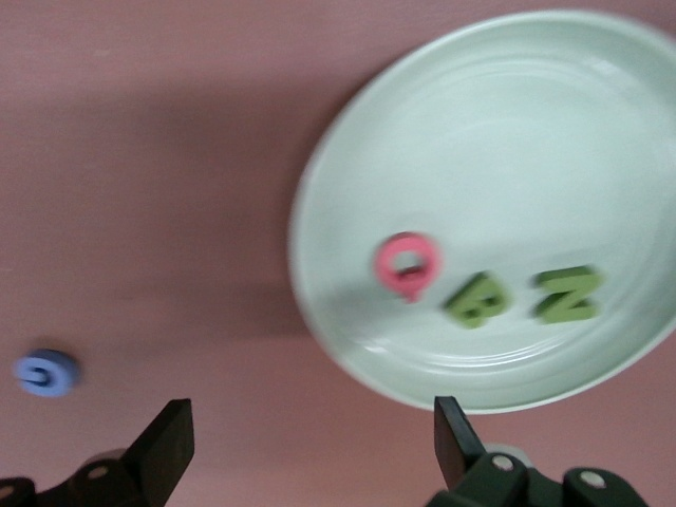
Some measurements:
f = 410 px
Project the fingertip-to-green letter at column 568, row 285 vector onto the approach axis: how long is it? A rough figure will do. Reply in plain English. That'd be 5 centimetres.
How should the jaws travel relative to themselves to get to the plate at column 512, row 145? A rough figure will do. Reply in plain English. That's 9 centimetres to the right, 11 centimetres up and 4 centimetres forward.
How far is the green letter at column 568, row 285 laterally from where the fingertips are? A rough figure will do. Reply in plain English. Probably 13 centimetres to the right.
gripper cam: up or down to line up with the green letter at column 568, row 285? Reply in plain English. Up in the wrist-cam view.
